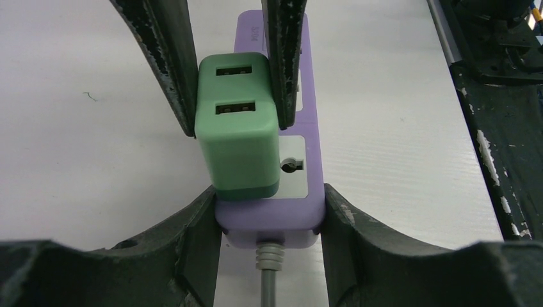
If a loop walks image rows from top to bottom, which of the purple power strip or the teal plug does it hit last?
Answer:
the purple power strip
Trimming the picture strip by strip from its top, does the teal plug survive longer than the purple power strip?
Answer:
no
